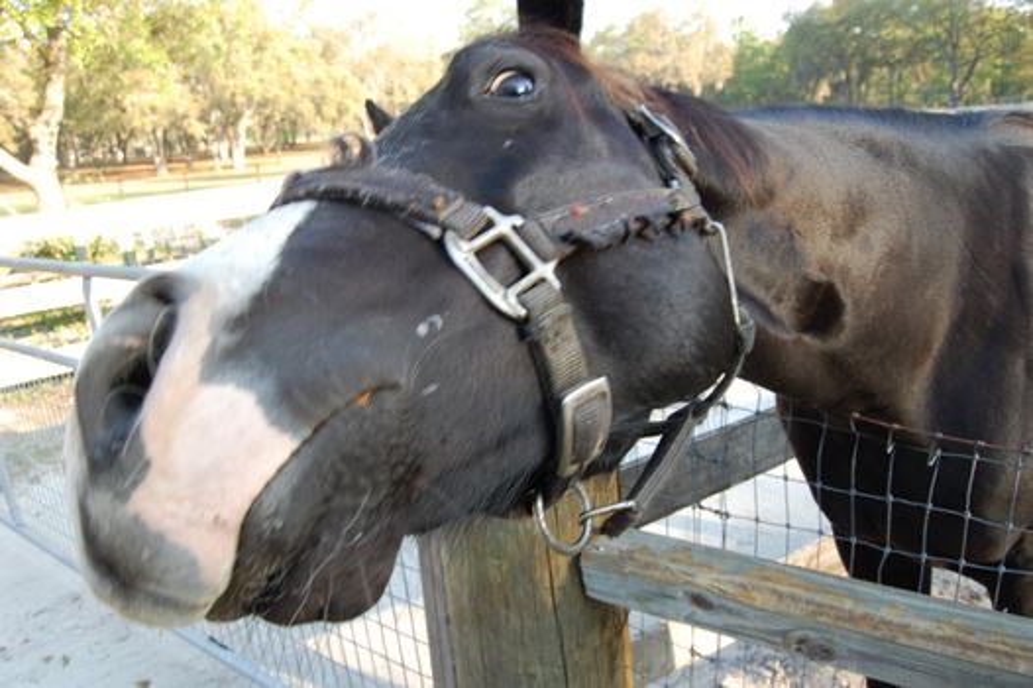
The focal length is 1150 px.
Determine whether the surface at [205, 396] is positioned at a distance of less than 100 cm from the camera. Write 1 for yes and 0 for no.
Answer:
1
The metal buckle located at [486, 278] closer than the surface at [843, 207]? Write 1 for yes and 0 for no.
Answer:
1
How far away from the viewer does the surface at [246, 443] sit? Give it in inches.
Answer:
Approx. 24.3 in
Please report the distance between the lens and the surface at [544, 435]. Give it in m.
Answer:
Approx. 0.736 m
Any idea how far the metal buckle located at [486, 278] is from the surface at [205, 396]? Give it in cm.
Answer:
Approx. 18.4 cm
